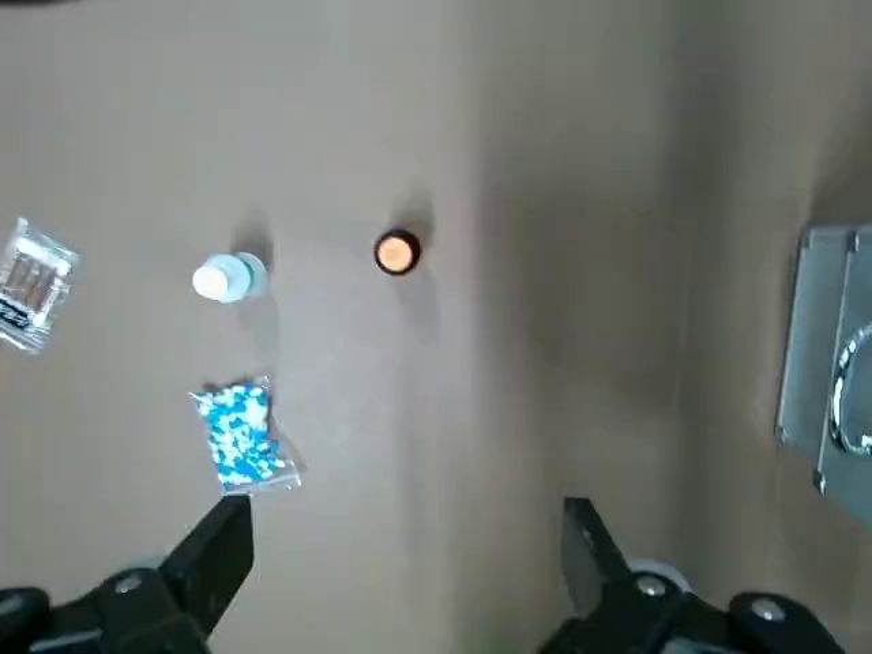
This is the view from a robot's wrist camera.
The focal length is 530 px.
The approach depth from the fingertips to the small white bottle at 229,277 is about 34.2 centimeters.
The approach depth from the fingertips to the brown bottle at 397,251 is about 33.6 centimeters.
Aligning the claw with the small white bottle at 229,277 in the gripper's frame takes 19.2 centimeters left and 6.1 centimeters up.
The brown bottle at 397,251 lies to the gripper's left.
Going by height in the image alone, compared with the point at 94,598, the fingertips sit higher.
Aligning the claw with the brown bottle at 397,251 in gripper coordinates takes 3.5 centimeters left and 8.4 centimeters up.
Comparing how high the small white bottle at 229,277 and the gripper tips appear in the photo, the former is higher.
